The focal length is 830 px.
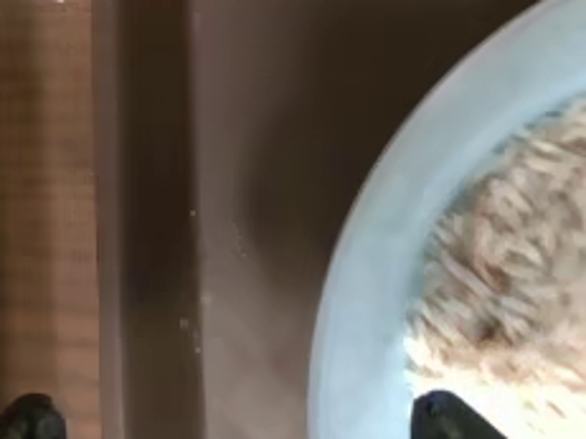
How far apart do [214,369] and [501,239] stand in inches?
2.32

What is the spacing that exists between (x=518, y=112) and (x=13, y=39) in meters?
0.10

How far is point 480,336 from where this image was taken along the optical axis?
0.14 m

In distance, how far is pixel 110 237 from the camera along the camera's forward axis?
0.15m

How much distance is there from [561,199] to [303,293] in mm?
49

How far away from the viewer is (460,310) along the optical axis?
14.0 cm

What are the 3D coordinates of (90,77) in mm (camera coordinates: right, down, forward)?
(-41, -29, 162)

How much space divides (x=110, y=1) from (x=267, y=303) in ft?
0.22

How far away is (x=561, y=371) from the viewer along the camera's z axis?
13.6 centimetres

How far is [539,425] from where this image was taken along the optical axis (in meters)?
0.14

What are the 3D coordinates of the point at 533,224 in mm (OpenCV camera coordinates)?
(39, 1, 138)

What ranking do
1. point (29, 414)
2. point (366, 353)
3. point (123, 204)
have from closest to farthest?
point (29, 414) → point (366, 353) → point (123, 204)

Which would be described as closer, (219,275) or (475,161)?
(475,161)

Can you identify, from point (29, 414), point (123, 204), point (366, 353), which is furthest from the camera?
point (123, 204)

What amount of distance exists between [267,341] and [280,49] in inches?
2.16

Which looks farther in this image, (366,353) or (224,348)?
(224,348)

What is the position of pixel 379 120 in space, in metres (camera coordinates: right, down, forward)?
(0.015, -0.018, 0.152)

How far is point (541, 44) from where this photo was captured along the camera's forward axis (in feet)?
0.36

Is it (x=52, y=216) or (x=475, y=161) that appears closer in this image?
(x=475, y=161)

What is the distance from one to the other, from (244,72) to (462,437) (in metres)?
0.09

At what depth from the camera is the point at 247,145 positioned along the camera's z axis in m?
0.16

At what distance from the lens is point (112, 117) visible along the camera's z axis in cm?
15.6

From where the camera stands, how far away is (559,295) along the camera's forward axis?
13.6 cm
